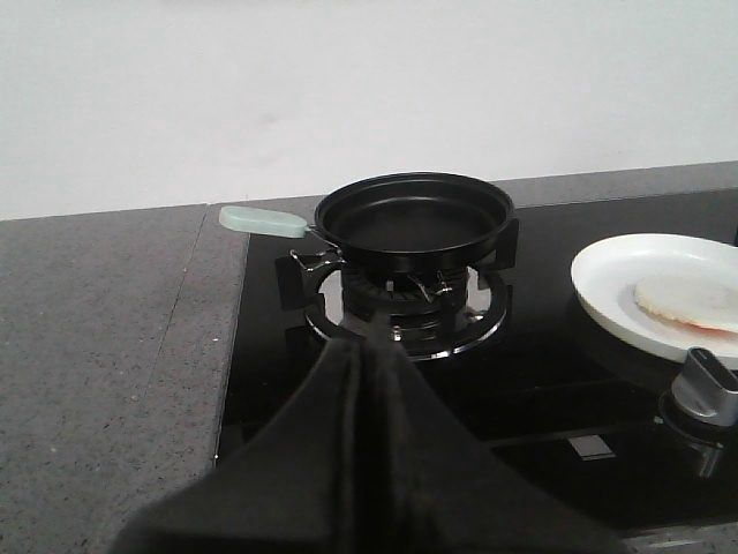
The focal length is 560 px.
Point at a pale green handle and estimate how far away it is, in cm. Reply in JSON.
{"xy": [236, 218], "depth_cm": 40.0}
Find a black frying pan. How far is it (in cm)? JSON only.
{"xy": [406, 222], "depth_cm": 51.8}
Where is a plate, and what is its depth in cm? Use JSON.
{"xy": [608, 268], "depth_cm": 52.4}
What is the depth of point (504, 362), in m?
0.428
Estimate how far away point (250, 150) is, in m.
0.709
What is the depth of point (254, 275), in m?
0.562
